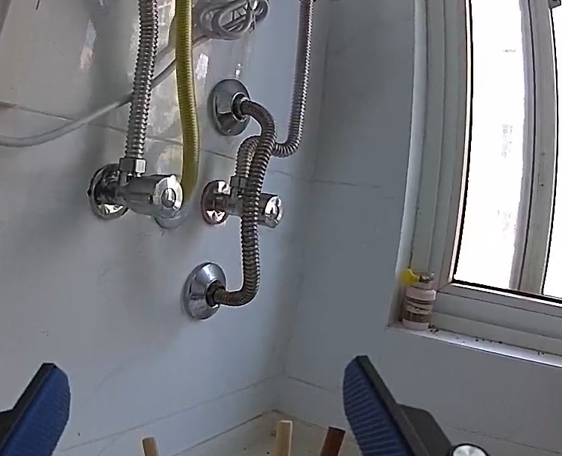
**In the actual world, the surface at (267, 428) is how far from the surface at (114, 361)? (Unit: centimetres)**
34.8 centimetres

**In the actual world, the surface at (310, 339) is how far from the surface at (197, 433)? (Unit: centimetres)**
22.4 centimetres

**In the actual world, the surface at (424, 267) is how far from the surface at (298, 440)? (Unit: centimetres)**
32.4 centimetres

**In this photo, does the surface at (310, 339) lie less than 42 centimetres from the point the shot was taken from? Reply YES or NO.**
NO

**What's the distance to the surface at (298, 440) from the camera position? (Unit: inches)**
25.9 inches

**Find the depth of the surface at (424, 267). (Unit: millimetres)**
661 millimetres

